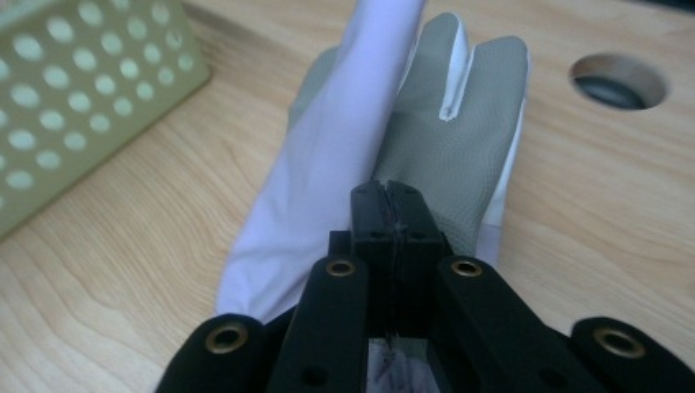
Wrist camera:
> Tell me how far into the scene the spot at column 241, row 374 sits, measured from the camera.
51 mm
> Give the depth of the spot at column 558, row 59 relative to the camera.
220 mm
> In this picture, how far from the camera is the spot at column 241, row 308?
131 mm
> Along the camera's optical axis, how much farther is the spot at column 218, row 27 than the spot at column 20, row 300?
107 mm
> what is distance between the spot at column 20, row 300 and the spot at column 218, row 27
213 mm
